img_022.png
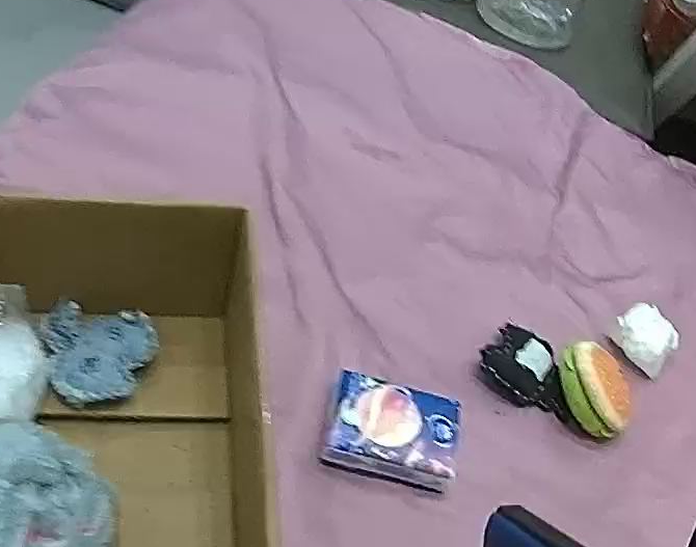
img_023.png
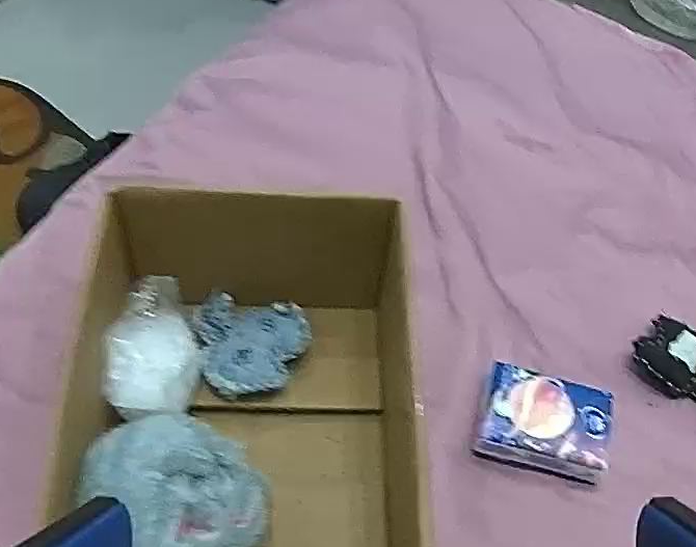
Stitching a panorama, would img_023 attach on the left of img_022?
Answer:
Yes.
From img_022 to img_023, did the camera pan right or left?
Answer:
Left.
